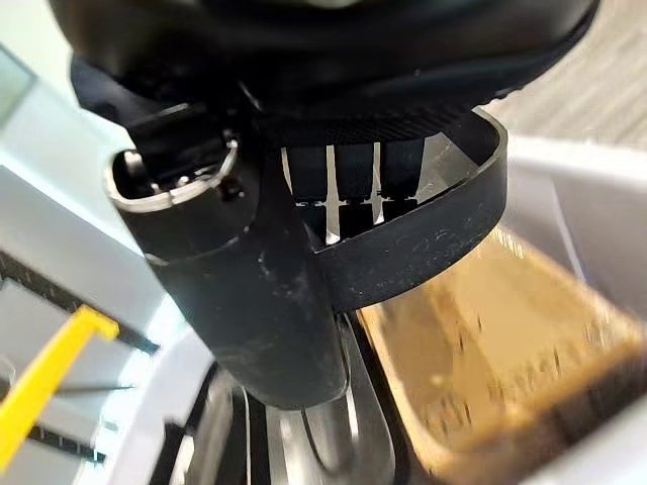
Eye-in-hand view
Query: Less than 10 centimetres between the lens and the point at x=188, y=75?
Result: yes
Query: How do the point at x=485, y=271 and the point at x=517, y=52 compare, which is closer to the camera?
Result: the point at x=517, y=52
Query: The point at x=401, y=53 or the point at x=404, y=285, farther from camera?
Result: the point at x=404, y=285
Query: The point at x=250, y=342 is how far from the camera?
Result: 7.2 centimetres
Query: How far is the point at x=254, y=302 from where the picture was taken?
Result: 6.6 centimetres
